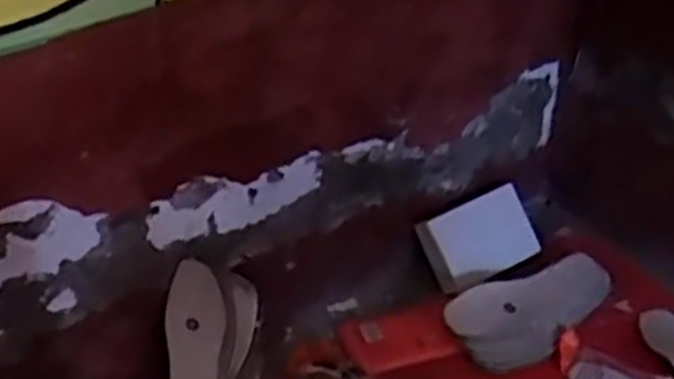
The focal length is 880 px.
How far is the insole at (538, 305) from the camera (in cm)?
112.3
